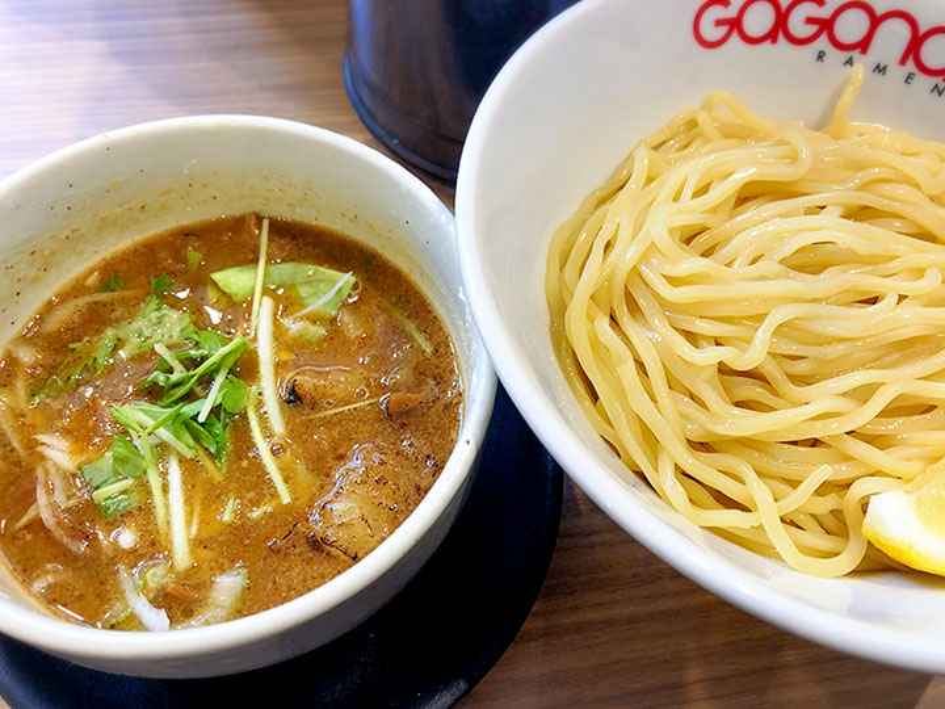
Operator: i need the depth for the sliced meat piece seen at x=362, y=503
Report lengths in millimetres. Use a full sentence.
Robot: From the lens, the sliced meat piece seen at x=362, y=503 is about 276 mm away.
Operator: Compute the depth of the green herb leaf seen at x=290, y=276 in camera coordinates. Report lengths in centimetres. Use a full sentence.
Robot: Measured from the camera, the green herb leaf seen at x=290, y=276 is 32 cm away.
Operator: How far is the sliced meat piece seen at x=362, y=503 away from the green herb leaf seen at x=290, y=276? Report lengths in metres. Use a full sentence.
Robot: The green herb leaf seen at x=290, y=276 lies at a distance from the sliced meat piece seen at x=362, y=503 of about 0.07 m.
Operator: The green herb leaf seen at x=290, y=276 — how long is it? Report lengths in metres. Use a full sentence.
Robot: In the real world, the longest dimension of the green herb leaf seen at x=290, y=276 is about 0.04 m.
